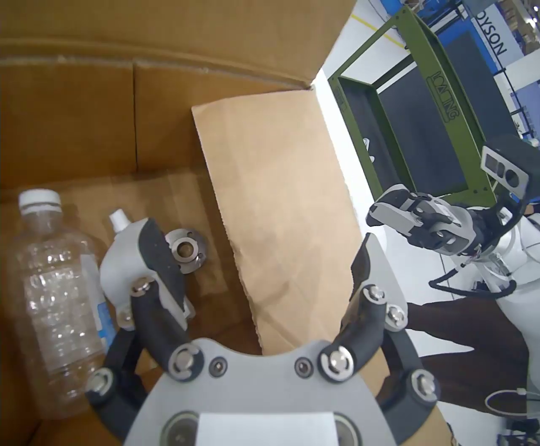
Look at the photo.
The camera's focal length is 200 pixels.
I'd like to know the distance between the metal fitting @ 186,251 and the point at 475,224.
35.6 centimetres
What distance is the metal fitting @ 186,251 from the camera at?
25.4 centimetres
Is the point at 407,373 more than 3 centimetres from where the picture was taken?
yep
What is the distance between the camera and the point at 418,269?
183.9 centimetres
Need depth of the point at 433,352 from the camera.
153.5 centimetres
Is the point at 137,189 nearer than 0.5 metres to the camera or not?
yep
